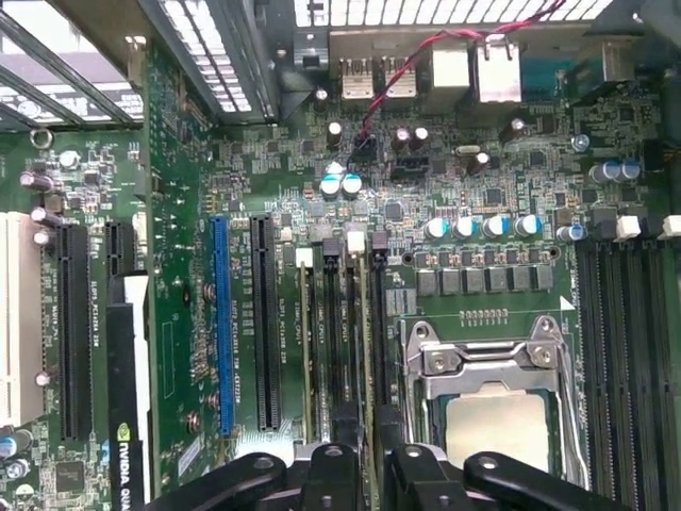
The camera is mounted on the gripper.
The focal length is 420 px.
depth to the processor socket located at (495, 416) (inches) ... 7
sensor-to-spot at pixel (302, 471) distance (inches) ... 4
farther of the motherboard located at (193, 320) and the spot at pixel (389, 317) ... spot at pixel (389, 317)
